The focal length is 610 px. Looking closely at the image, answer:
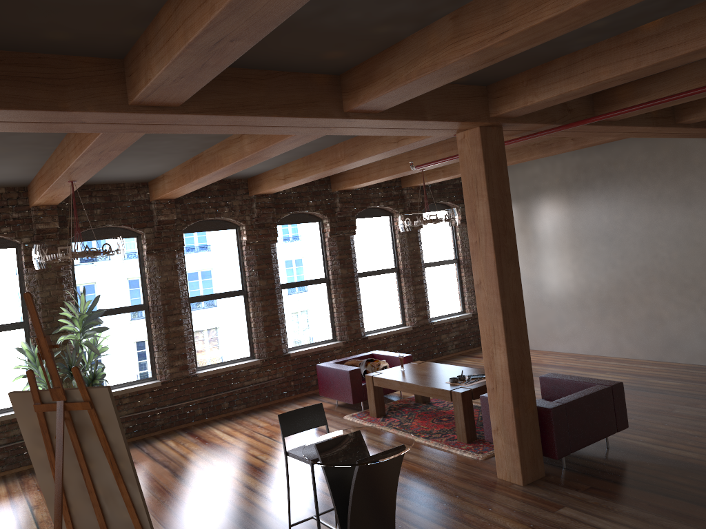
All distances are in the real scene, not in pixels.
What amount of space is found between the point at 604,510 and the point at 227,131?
3.93 meters

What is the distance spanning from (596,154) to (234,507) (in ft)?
24.1

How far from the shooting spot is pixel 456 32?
131 inches

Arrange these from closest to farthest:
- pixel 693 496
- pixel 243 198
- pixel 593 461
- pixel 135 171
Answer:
1. pixel 693 496
2. pixel 593 461
3. pixel 135 171
4. pixel 243 198

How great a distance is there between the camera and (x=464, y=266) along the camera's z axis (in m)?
11.6

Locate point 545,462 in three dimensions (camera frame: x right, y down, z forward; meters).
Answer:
(1.78, 2.09, 5.63)

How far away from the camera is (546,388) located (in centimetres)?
640

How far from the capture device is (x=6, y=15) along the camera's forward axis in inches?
108

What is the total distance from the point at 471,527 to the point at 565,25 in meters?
3.57

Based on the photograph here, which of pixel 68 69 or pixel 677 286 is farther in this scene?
pixel 677 286

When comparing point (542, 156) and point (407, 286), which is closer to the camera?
point (542, 156)

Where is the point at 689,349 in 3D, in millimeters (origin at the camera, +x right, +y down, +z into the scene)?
(4733, 1593, 8583)

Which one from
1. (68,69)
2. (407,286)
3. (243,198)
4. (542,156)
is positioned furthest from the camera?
(407,286)

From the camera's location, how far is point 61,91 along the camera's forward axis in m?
3.28

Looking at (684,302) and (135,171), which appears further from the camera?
(684,302)

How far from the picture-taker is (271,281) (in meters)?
9.28

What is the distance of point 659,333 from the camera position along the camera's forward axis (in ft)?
29.3

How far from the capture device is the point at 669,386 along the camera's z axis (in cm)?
763

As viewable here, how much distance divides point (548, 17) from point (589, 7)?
0.18 m

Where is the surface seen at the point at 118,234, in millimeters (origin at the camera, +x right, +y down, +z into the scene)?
(-3165, -24, 8258)

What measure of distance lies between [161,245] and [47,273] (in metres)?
1.45

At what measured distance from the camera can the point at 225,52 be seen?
9.11 ft

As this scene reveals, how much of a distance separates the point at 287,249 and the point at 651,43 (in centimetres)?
664
